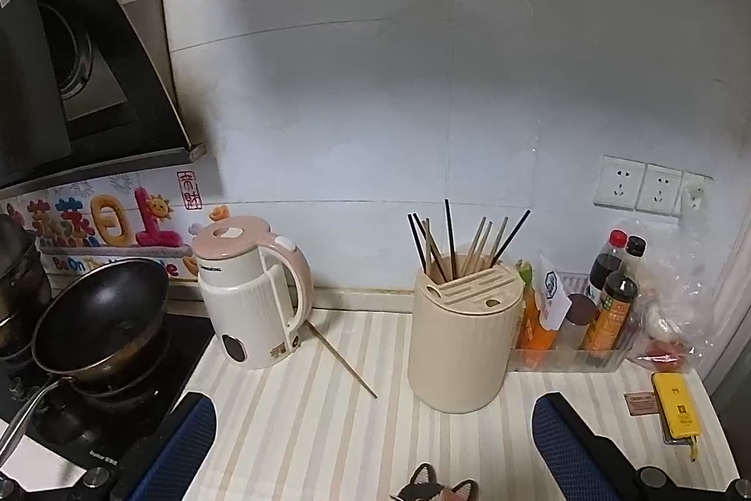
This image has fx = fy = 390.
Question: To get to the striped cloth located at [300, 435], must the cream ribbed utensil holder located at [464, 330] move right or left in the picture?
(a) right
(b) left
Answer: b

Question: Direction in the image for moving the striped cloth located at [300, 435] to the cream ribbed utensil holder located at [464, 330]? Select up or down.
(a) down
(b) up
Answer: b

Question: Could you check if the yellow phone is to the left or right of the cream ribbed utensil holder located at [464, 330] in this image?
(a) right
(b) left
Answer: a

